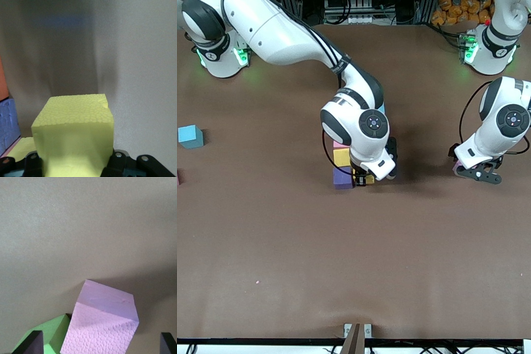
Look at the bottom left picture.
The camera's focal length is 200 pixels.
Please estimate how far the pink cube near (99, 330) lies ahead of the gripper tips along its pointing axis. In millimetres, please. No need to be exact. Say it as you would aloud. Seventeen millimetres.
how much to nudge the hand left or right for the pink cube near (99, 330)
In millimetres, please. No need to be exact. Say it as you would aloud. Left: three millimetres.
